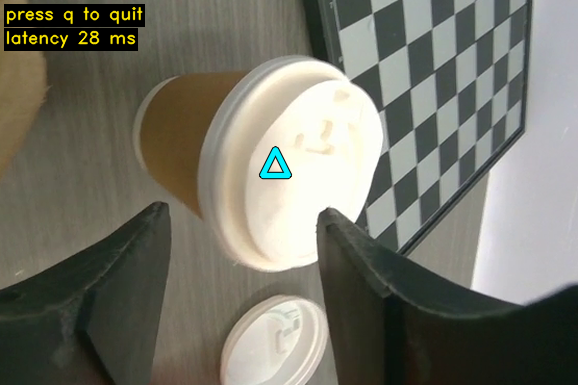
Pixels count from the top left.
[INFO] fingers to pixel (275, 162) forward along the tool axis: 2 cm
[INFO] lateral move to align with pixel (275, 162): 1 cm to the right
